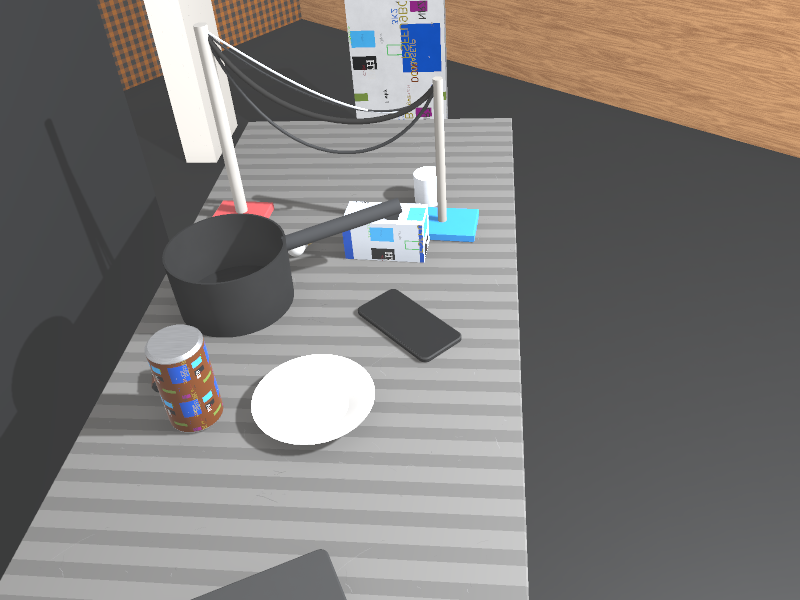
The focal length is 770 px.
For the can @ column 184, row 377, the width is 6 centimeters.
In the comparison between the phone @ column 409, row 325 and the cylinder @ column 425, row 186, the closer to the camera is the phone.
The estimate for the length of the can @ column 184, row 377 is 13 centimeters.
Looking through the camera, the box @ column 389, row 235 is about 115 centimeters away.
